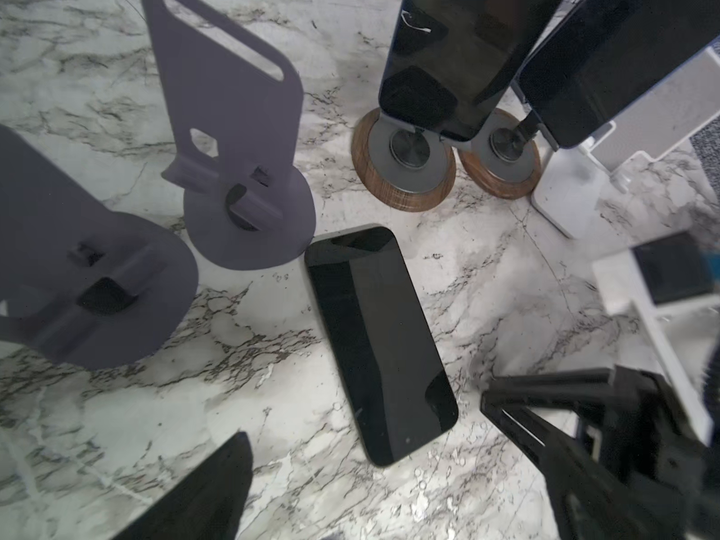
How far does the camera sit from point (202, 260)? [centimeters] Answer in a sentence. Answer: Point (202, 260) sits 20.8 centimeters from the camera.
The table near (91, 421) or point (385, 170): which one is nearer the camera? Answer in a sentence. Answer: Between point (385, 170) and the table near (91, 421), the nearer to the camera turns out to be the table near (91, 421).
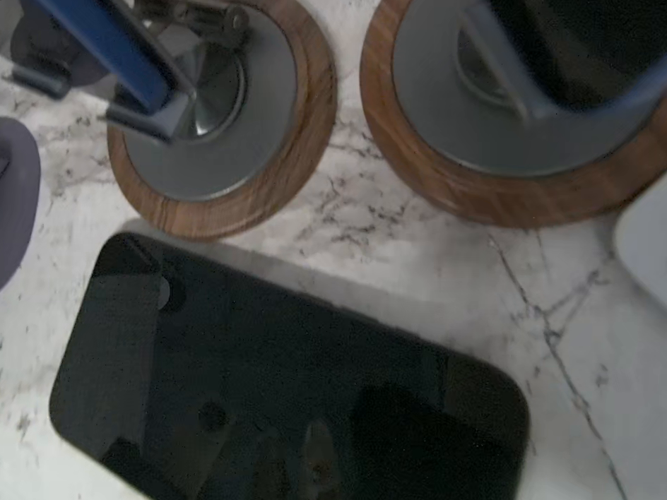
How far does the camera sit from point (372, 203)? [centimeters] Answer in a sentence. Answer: Point (372, 203) sits 15.3 centimeters from the camera.
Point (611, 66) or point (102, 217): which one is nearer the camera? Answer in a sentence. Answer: Between point (102, 217) and point (611, 66), the nearer to the camera turns out to be point (611, 66).
